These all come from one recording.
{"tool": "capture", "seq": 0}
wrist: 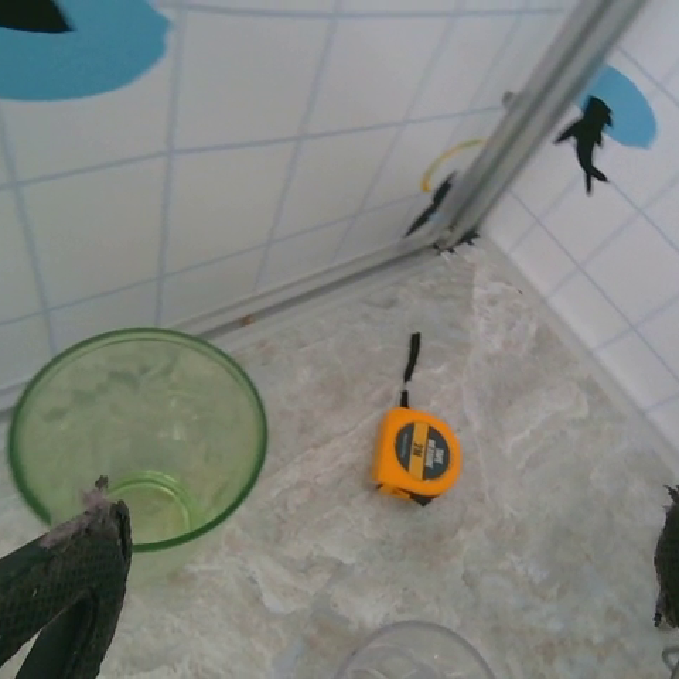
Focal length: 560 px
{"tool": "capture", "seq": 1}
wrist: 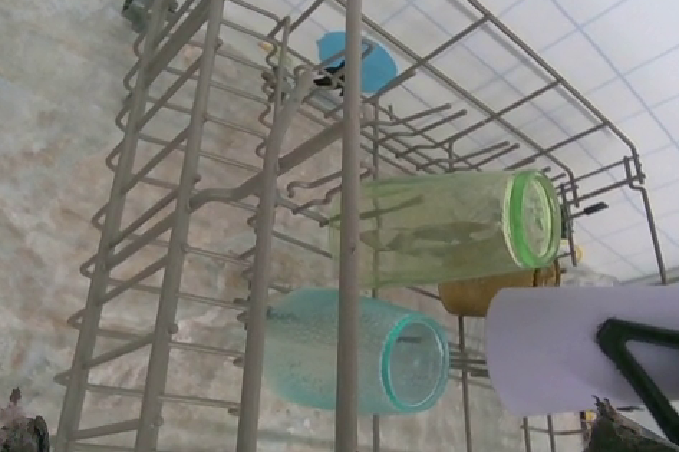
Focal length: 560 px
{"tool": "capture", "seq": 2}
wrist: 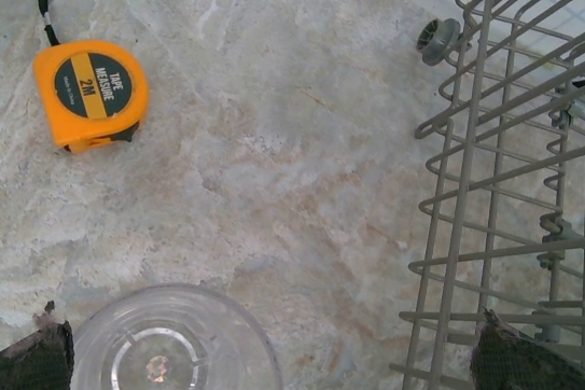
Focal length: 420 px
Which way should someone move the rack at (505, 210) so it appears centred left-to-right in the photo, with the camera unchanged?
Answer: Left
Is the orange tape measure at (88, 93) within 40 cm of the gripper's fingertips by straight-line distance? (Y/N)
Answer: Y
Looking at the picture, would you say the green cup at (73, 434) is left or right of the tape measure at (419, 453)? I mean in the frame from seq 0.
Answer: Left
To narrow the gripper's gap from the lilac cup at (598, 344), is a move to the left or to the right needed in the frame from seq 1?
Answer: Right
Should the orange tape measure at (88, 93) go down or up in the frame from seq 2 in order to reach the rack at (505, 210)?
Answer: Down
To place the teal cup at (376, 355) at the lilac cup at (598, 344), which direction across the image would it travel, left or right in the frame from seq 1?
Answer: Right
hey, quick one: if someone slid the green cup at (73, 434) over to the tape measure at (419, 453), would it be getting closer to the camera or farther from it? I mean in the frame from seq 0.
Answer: Farther
